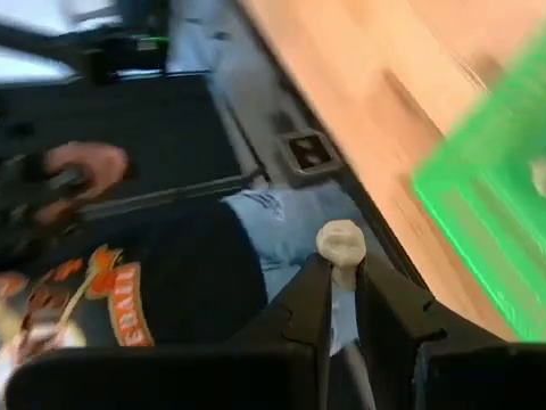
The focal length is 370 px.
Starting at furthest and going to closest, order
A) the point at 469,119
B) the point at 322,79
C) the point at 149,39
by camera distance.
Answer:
the point at 149,39, the point at 322,79, the point at 469,119

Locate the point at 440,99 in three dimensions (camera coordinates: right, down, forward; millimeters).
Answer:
(114, -72, 240)

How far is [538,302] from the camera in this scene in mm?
180

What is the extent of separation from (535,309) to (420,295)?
153mm

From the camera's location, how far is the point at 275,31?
395 millimetres

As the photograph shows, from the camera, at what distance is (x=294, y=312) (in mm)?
68

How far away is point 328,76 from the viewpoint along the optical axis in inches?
13.29

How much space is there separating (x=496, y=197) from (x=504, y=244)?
33mm

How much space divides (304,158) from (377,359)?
0.26m

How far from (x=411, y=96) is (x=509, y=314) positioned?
16.1 centimetres

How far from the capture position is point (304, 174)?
32.2 centimetres

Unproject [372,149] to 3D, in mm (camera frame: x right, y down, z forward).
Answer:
(85, -47, 306)

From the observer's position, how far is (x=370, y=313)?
0.08 metres

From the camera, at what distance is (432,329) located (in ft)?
0.20

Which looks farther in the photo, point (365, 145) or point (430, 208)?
point (365, 145)

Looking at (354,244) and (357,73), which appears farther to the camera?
(357,73)

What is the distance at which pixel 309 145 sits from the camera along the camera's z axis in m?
0.34

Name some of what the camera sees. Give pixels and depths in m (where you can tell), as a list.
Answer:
- dark printed shirt (123,284)
- pale whitish trinket (340,242): 0.102 m
